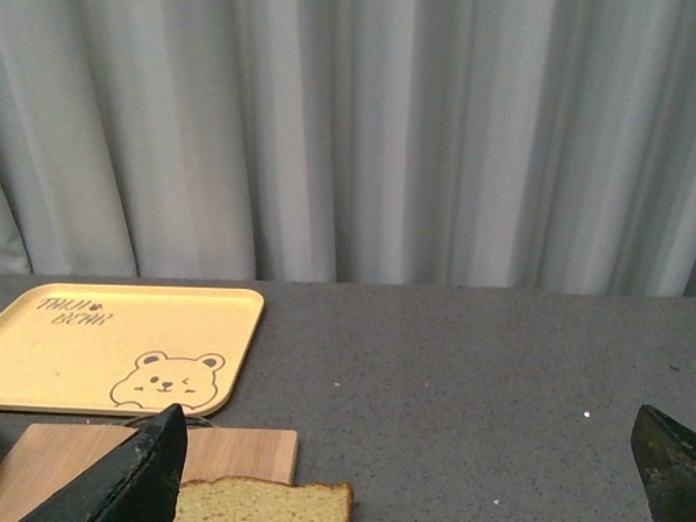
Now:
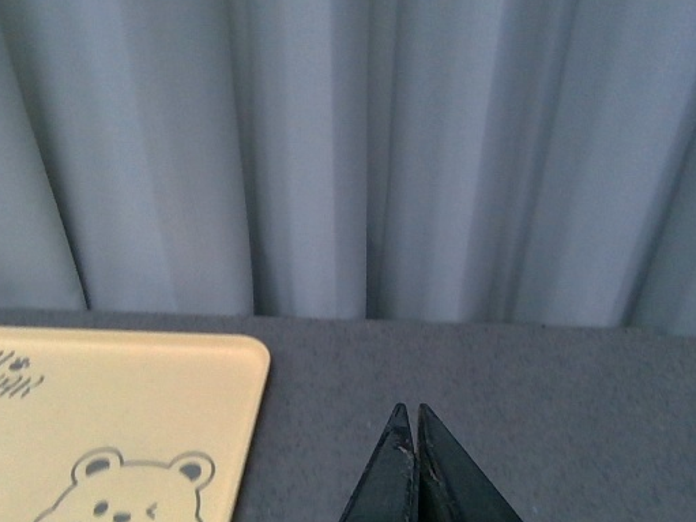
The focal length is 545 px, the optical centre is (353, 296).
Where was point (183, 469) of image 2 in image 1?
[204, 361]
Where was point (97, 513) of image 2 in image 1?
[152, 381]
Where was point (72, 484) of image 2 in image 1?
[136, 368]
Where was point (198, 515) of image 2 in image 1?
[214, 383]
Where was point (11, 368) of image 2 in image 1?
[90, 309]
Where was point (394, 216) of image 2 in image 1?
[353, 208]
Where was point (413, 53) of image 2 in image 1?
[359, 97]
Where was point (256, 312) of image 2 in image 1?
[257, 278]
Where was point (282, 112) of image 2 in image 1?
[273, 137]
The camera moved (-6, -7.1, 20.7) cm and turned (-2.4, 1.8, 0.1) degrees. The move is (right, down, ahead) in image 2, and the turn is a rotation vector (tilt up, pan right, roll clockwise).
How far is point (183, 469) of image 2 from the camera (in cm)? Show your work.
Match in image 1: (204, 361)
Lens distortion: small
With the camera's turn undone = (204, 361) rotated by (2.4, -1.8, -0.1) degrees = (186, 339)
Shift in y = 339 - 469 = -130 px
Pixels from centre = 339 - 296 = 43 px
Depth = (focal length · move down - pixels from centre · move ahead) / shift = (545 · (-7.1) - 43 · 20.7) / (-130) = (-3869.5 - 890.1) / (-130) = -4759.6 / (-130) = 36.6 cm
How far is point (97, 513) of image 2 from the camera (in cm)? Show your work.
Match in image 1: (152, 381)
Lens distortion: small
With the camera's turn undone = (152, 381) rotated by (2.4, -1.8, -0.1) degrees = (134, 359)
Shift in y = 359 - 513 = -154 px
Pixels from centre = 359 - 296 = 63 px
Depth = (focal length · move down - pixels from centre · move ahead) / shift = (545 · (-7.1) - 63 · 20.7) / (-154) = (-3869.5 - 1304.1) / (-154) = -5173.6 / (-154) = 33.6 cm
